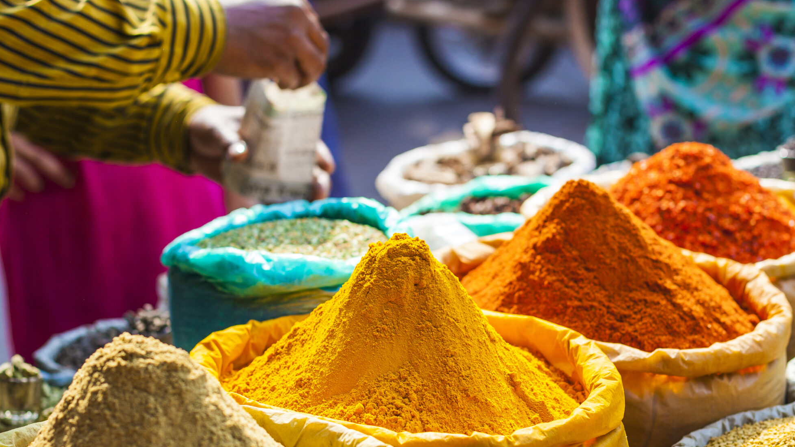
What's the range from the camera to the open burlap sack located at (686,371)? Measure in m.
1.536 metres.
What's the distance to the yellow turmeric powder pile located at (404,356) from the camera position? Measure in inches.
56.9 inches.
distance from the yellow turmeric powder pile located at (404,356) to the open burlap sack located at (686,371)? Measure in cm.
29.5 centimetres.
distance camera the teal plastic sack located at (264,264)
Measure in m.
1.645 metres.
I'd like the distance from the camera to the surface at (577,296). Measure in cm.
162.9 centimetres.
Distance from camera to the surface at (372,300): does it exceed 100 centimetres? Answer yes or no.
Yes.
